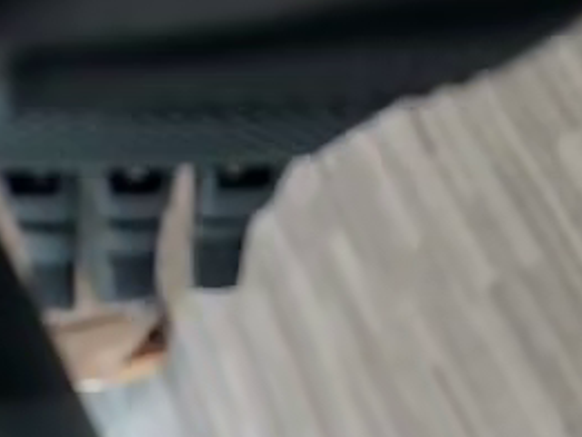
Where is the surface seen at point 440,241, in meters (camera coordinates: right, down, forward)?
(0.173, 0.032, 0.884)

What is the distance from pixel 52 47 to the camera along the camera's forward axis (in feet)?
0.21

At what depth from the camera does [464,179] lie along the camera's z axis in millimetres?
865

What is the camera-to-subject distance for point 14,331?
67mm

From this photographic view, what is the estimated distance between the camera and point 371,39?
0.07m

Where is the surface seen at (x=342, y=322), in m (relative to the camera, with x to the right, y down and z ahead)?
(0.069, 0.147, 0.976)

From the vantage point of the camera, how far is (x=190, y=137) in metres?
0.08

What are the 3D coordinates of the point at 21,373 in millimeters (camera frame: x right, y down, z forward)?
(-29, 16, 67)

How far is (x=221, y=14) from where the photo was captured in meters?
0.07

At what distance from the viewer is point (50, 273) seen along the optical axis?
0.447 feet

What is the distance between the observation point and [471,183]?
862mm

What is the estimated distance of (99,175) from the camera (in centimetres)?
12.6
